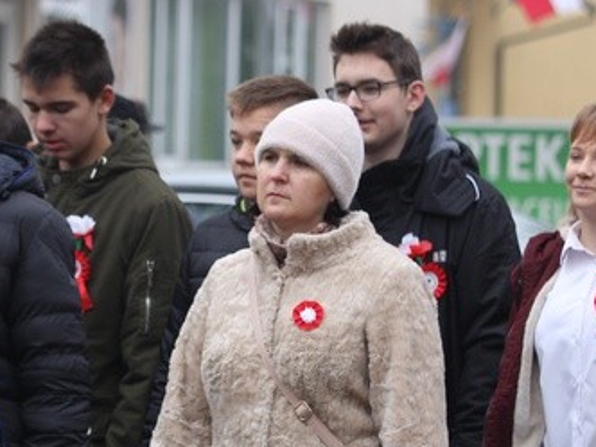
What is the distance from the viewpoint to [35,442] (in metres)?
11.8

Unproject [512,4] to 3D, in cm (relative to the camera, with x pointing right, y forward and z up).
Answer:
(312, 7180, 319)

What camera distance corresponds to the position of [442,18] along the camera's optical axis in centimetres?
6976

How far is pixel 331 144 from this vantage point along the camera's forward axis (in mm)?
10995

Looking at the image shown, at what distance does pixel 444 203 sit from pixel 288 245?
1.69 m

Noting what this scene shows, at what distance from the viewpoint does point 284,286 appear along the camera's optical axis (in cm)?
1097

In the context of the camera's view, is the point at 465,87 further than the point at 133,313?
Yes

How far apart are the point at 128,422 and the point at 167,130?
47155mm

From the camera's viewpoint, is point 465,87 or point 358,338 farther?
point 465,87

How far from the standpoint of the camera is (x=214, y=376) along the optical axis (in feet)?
36.1

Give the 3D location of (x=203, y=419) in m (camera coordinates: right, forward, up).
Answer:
(-0.21, 11.21, -0.45)

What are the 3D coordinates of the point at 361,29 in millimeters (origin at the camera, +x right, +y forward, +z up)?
(167, 12891, 507)

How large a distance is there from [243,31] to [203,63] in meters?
1.61

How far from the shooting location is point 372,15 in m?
66.3

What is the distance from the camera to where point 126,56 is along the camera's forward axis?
2294 inches

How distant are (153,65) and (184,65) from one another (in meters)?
1.18

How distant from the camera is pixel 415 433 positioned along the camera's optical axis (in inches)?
418

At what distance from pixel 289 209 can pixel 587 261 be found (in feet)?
5.55

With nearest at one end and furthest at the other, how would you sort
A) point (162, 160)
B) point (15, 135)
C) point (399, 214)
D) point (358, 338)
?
1. point (358, 338)
2. point (399, 214)
3. point (15, 135)
4. point (162, 160)

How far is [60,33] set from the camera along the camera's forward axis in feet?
44.7

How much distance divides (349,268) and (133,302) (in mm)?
2513

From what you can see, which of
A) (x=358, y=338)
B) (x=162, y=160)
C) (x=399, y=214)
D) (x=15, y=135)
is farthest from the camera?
(x=162, y=160)

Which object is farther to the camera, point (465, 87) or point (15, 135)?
point (465, 87)
